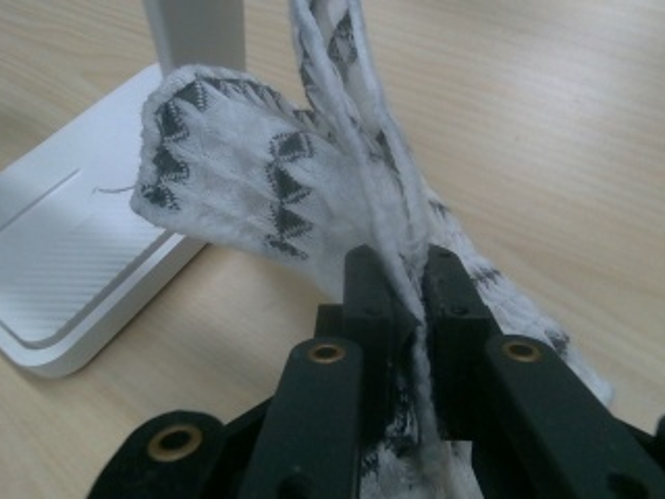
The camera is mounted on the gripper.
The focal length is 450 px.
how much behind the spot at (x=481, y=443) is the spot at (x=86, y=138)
177 millimetres.

